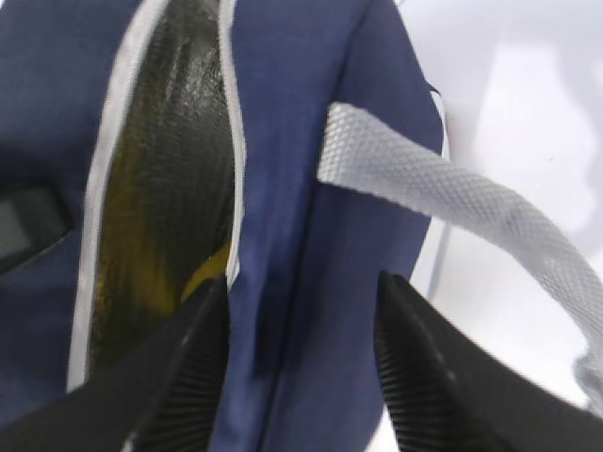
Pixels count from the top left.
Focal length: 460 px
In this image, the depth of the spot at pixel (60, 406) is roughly 6.6 cm.
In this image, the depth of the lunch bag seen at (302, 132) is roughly 11.0 cm.
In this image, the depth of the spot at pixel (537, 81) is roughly 26.8 cm.
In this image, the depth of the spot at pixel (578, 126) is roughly 25.1 cm.
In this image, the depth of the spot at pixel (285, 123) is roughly 10.9 cm.
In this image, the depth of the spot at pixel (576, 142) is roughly 25.1 cm.
